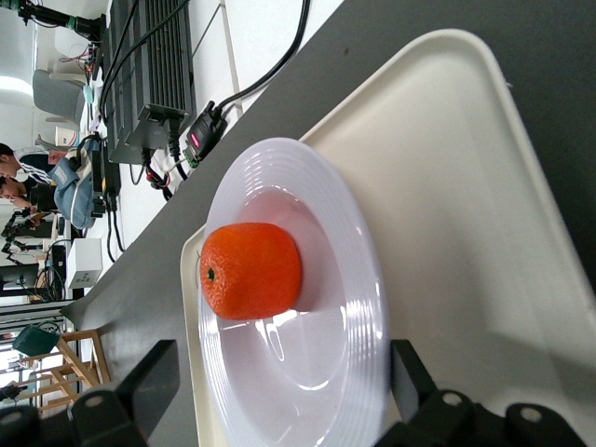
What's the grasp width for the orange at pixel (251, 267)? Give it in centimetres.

6.6 centimetres

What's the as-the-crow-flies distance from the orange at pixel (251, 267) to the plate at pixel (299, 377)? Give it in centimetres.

9.5 centimetres

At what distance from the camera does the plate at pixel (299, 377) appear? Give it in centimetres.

25.5 centimetres

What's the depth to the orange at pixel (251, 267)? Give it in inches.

8.6 inches

